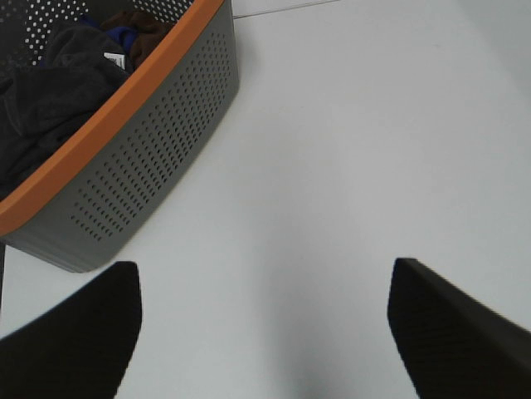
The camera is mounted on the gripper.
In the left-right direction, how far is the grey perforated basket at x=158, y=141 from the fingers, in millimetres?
103 to the left

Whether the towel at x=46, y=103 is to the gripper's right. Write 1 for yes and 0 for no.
0

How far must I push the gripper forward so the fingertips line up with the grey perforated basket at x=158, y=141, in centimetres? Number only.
30.7

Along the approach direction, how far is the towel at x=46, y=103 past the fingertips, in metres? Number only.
0.328

